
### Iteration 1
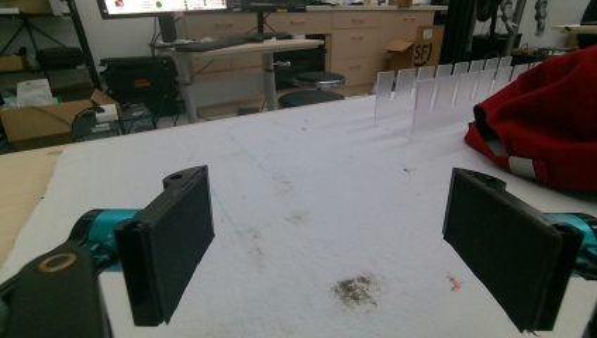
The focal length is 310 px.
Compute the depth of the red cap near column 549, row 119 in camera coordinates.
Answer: The depth is 27.7 centimetres.
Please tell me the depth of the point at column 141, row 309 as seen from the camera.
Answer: I'd say 6.7 centimetres.
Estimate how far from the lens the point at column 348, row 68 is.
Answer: About 249.6 centimetres.

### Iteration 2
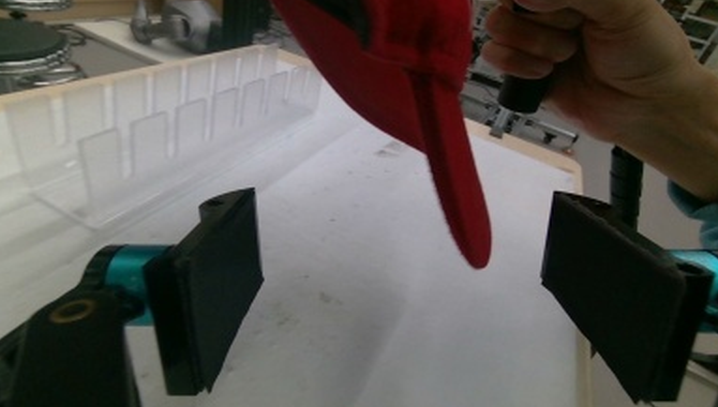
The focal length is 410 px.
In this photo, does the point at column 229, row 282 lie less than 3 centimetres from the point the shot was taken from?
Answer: No.
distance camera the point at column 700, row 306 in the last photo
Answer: Its depth is about 6.4 centimetres.
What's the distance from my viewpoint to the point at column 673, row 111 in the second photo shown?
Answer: Approximately 23.1 centimetres.

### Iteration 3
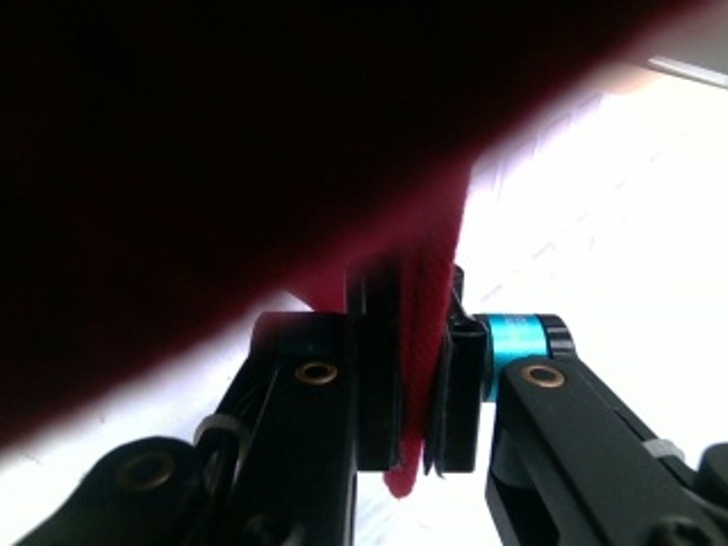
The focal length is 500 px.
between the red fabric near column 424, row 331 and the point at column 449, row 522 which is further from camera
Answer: The point at column 449, row 522 sits farther back.
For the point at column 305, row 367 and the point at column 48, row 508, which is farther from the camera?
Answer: Farther: the point at column 48, row 508
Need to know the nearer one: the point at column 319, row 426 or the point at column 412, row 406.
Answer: Closer: the point at column 319, row 426
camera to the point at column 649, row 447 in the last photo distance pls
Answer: Looks like 6.2 centimetres.
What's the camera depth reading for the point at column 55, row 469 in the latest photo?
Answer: Depth: 25.2 centimetres.
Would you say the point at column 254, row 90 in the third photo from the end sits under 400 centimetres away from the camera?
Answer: Yes.
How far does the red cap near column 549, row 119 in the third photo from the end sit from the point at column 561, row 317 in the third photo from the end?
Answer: I get 19.5 centimetres.
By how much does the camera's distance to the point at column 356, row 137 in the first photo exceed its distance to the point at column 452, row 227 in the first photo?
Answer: By about 32.3 centimetres.
